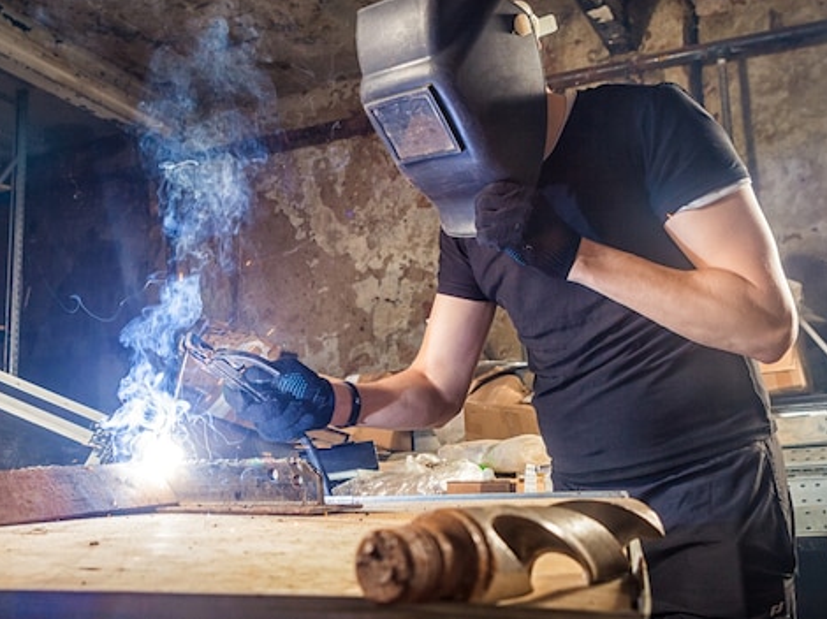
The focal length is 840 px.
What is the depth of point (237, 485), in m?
1.504
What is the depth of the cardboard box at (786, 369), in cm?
319.9
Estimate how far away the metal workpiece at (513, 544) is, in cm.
63.5
